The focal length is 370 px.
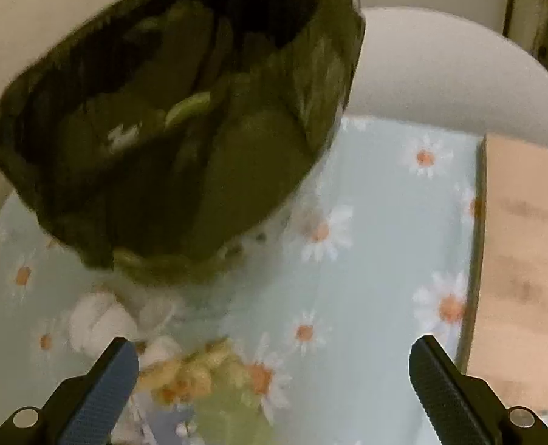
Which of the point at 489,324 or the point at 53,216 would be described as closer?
the point at 53,216

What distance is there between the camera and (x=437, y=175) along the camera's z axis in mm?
327

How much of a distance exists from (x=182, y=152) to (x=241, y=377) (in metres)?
0.162

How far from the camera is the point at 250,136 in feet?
0.536

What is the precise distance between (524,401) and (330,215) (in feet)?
0.726

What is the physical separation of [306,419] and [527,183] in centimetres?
27.6

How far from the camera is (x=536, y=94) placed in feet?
1.036

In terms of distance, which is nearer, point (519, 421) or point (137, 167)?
point (519, 421)

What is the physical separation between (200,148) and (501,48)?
374 millimetres

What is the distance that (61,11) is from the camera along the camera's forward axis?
49.2 cm

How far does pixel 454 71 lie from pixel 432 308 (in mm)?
267

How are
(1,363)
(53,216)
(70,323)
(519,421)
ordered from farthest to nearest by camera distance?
(1,363), (70,323), (53,216), (519,421)

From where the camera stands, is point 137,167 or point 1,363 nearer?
point 137,167

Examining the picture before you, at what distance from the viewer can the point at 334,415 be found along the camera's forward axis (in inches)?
9.28

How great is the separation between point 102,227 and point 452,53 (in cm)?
39.2

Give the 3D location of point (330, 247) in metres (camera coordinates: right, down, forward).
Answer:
(0.047, 0.021, 0.309)

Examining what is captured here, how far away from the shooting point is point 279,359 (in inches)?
10.48

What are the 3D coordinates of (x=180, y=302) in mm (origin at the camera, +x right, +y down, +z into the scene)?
(-80, 68, 308)

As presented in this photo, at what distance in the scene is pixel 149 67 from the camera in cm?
33.0

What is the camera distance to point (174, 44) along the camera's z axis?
0.323 metres

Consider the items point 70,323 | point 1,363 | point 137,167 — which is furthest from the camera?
point 1,363

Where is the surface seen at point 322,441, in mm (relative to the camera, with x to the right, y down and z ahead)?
(35, 152, 227)

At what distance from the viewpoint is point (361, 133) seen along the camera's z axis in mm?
373
